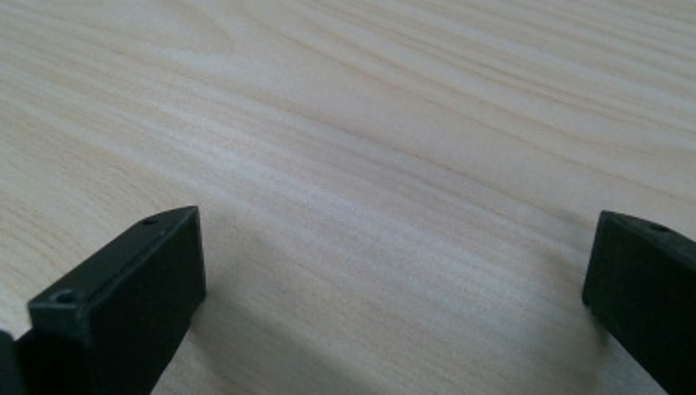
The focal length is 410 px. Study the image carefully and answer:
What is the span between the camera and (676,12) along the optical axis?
14.1 cm

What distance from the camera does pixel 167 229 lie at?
7.2 cm

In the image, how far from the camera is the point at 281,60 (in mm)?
133

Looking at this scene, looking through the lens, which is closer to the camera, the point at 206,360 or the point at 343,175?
the point at 206,360

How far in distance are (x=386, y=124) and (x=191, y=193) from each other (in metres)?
0.058

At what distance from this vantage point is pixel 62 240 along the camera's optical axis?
0.344 ft

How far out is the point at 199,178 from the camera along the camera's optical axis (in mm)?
113

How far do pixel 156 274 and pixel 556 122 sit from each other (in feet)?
0.373

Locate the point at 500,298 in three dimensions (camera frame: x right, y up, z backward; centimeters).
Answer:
(3.7, -2.4, -9.7)

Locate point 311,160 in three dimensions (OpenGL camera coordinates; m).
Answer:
(-0.010, 0.011, -0.115)

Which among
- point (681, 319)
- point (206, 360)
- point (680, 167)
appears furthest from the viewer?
point (680, 167)

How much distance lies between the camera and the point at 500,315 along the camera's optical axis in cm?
9.5

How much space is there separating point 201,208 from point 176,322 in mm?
41

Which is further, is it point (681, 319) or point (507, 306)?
point (507, 306)

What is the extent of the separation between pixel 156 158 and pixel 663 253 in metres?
0.119

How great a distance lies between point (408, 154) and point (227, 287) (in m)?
0.060

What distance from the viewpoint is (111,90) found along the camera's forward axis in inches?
5.01

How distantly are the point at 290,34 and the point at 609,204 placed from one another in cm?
11.1

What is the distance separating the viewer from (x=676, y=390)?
0.215 ft

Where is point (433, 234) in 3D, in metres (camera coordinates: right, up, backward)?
(0.022, -0.010, -0.105)

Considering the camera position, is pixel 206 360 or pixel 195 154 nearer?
pixel 206 360

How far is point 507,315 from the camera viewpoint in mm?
95

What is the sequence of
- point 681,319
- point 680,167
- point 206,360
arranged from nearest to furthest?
1. point 681,319
2. point 206,360
3. point 680,167
